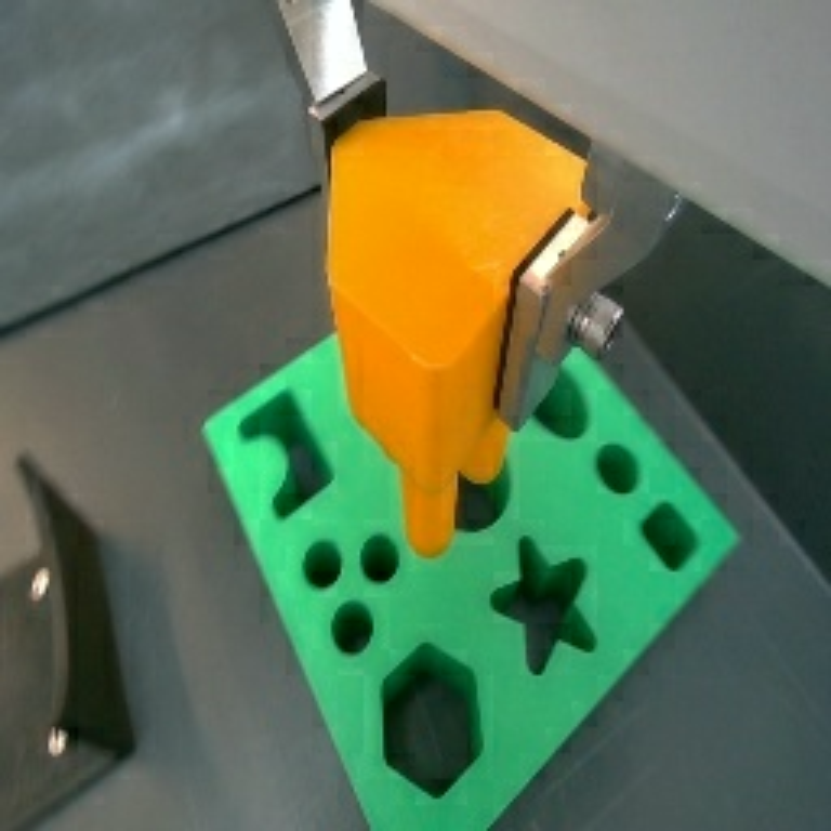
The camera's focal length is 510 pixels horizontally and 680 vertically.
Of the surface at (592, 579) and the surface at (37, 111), the surface at (592, 579) is lower.
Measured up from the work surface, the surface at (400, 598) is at 5.0 centimeters.
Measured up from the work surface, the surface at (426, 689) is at 0.0 centimeters.
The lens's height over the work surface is 31.9 centimeters.
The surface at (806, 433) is 5.5 centimeters above the work surface.
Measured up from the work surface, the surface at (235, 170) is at 2.8 centimeters.
